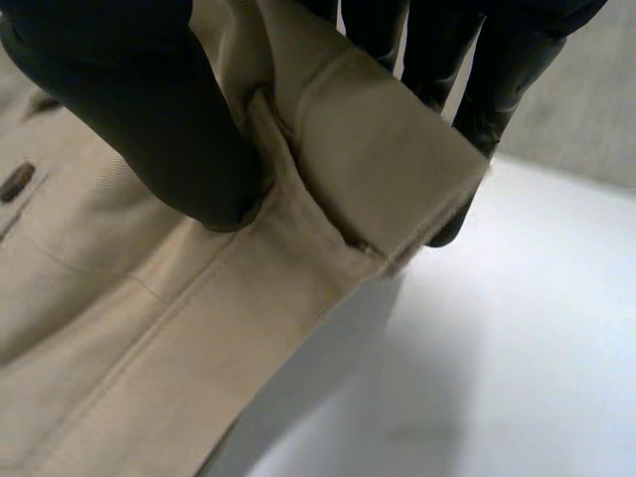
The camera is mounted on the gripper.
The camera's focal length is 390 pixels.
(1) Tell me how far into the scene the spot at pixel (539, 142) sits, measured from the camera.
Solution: The camera is 55 cm from the spot at pixel (539, 142).
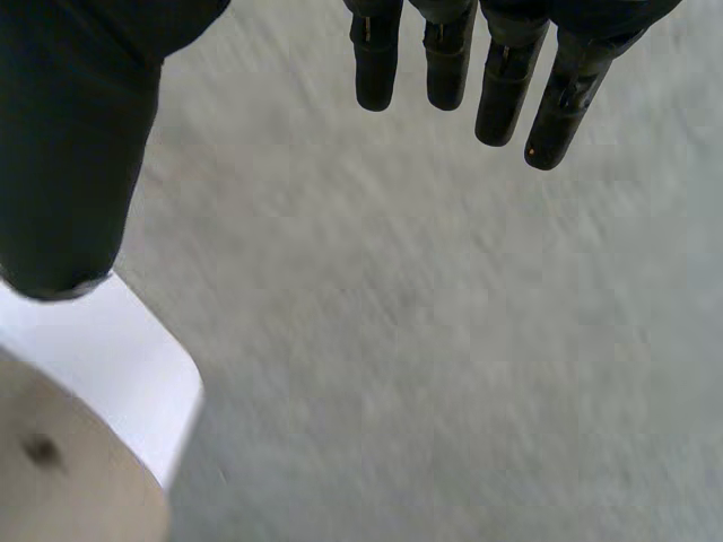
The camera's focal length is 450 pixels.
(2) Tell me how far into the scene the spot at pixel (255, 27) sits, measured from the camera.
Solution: The camera is 44 cm from the spot at pixel (255, 27).
